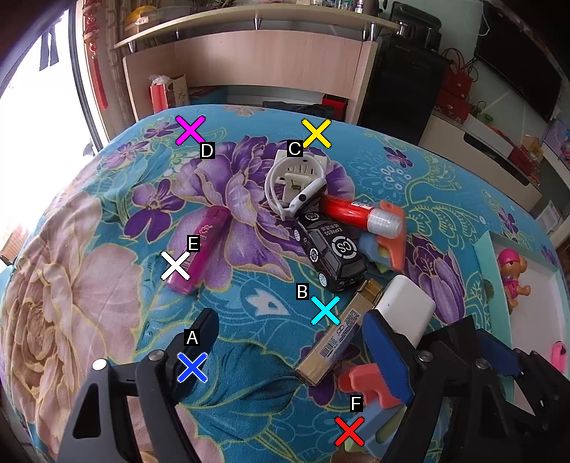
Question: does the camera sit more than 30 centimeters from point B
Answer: No

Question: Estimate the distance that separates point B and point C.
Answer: 24.7 centimeters

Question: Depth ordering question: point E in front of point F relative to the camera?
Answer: No

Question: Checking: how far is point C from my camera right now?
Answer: 27.7 centimeters

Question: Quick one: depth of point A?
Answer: 7.2 centimeters

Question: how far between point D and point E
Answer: 23.6 centimeters

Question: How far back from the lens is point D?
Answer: 26.7 centimeters

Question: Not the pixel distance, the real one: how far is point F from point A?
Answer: 9.3 centimeters

